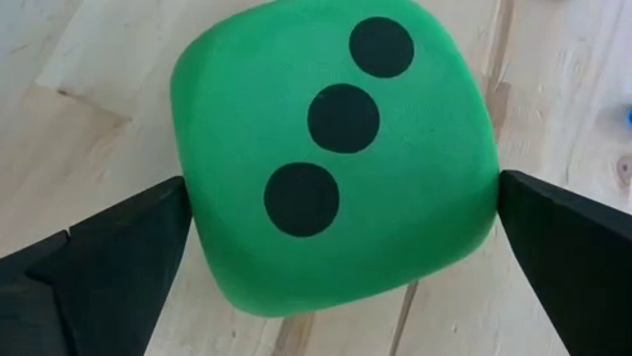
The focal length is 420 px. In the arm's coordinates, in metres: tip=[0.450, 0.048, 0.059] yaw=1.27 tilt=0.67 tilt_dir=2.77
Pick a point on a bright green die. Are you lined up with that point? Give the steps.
Bright green die: at (333, 124)
Spot straight below the gripper: (355, 197)
Error right in the picture ≈ -0.008 m
Error up in the picture ≈ 0.015 m
Picture right, in the arm's axes = (cos(yaw), sin(yaw)) = (cos(1.27), sin(1.27)) = (0.296, 0.955)
Picture up, in the arm's axes = (-sin(yaw), cos(yaw)) = (-0.955, 0.296)
Move = error right × picture right + error up × picture up = -0.008 × (0.296, 0.955) + 0.015 × (-0.955, 0.296) = (-0.017, -0.003) m
Goal = tip + move = (0.450, 0.048) + (-0.017, -0.003) = (0.433, 0.045) m
Distance to move = √((-0.017)² + (-0.003)²) = 0.017 m
Lined up (within 0.02 m)? 0.017 < 0.02, so yes
